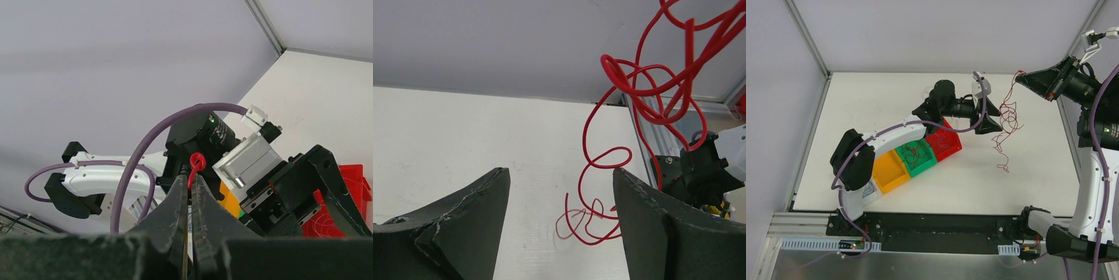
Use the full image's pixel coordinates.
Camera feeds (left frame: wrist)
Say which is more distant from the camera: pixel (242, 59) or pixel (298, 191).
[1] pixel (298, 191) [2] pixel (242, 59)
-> 2
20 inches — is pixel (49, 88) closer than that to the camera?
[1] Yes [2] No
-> 2
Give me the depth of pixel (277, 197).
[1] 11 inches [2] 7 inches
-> 1
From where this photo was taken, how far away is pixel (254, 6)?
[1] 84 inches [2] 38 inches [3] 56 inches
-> 2
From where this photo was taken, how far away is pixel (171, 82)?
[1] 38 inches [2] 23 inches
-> 1
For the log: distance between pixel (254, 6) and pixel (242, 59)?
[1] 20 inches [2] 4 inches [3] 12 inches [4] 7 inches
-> 4
